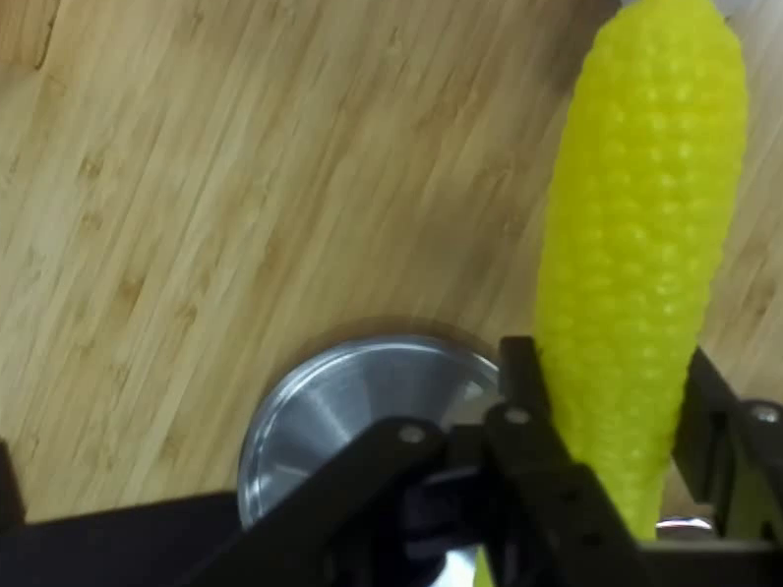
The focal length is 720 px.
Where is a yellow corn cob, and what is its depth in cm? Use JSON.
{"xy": [641, 196], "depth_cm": 13.0}
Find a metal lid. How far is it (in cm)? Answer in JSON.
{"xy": [405, 375], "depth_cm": 26.1}
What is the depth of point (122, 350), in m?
0.28
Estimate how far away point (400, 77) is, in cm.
25.1
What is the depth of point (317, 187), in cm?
26.0
